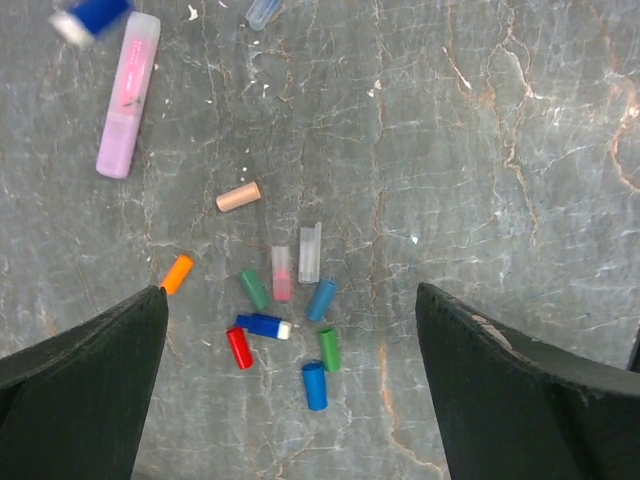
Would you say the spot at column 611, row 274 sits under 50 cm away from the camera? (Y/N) Y
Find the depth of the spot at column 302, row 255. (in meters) 0.309 m, roughly.
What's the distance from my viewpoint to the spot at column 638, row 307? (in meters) Looks like 0.303 m.
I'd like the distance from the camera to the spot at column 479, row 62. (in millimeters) Somewhere near 295 mm.
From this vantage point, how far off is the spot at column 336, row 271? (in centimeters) 31.6 cm or so.
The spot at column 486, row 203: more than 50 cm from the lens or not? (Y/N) N
